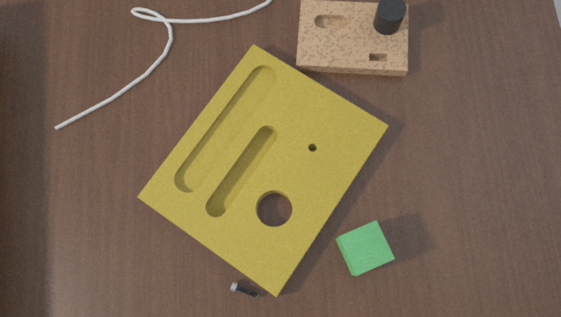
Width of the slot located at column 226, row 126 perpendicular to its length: 22 millimetres
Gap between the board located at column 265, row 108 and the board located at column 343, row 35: 4 millimetres
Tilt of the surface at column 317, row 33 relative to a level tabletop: 0 deg
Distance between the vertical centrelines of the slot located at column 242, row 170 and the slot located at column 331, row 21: 144 millimetres
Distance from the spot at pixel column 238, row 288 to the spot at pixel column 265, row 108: 136 millimetres
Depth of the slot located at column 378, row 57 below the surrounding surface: 8 millimetres
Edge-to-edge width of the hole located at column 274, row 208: 27 millimetres
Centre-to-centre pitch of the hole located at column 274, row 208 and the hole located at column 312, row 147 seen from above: 54 millimetres
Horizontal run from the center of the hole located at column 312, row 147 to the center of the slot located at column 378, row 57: 92 millimetres
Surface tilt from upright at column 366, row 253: 90 deg
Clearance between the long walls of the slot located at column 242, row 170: 16 millimetres
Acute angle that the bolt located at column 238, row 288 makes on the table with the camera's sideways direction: 21 deg
